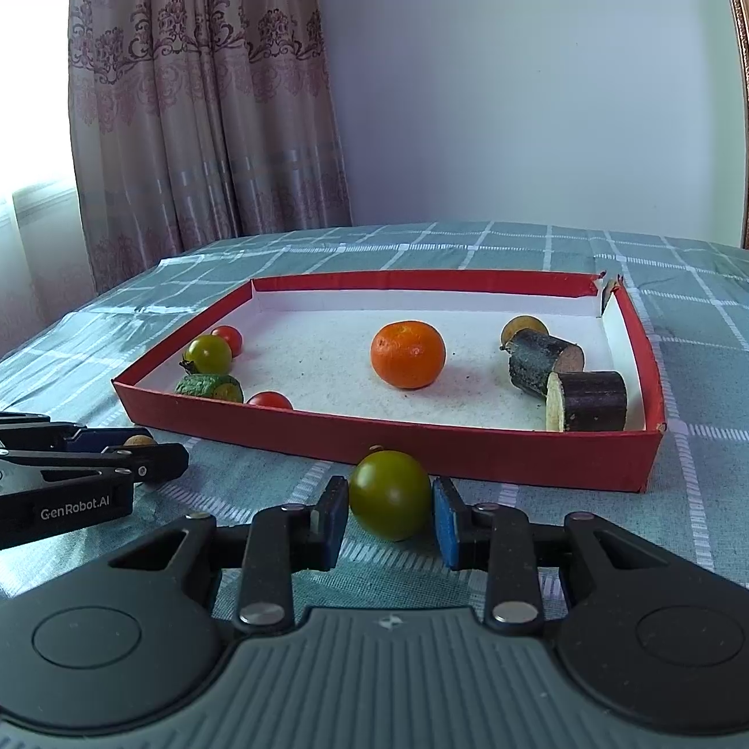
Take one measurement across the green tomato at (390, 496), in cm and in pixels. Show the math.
Physical size ≈ 3.1 cm
Edge pixels: (390, 450), (390, 541)
Apparent size = 541 - 450 = 91 px
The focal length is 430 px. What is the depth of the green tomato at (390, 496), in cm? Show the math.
Depth = focal length * physical size / apparent size = 430 * 3.1 / 91 = 14.6 cm
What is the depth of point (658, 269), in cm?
40.8
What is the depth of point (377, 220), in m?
1.38
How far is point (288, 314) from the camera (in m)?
0.38
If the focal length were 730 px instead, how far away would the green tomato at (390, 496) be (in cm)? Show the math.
Depth = focal length * physical size / apparent size = 730 * 3.1 / 91 = 24.9 cm
